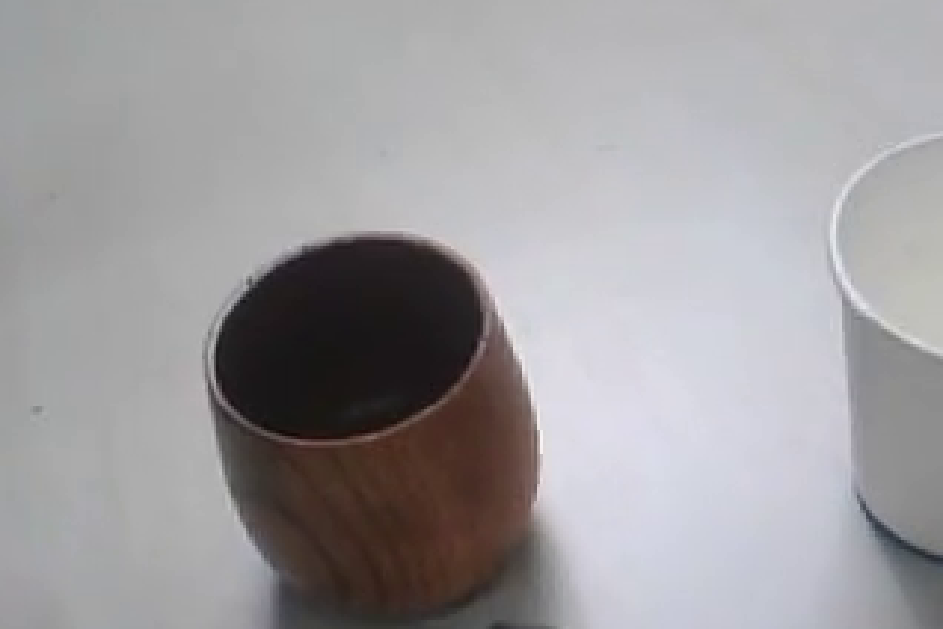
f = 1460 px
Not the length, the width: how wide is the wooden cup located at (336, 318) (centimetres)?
7.1 cm.
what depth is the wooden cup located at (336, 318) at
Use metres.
0.363 m.
